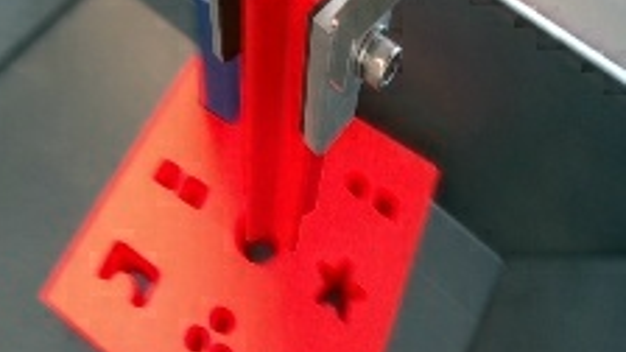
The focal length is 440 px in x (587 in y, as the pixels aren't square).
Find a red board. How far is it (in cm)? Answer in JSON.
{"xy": [157, 277], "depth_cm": 33.7}
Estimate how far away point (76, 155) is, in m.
0.424
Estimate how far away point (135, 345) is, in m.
0.308
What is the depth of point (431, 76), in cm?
36.2
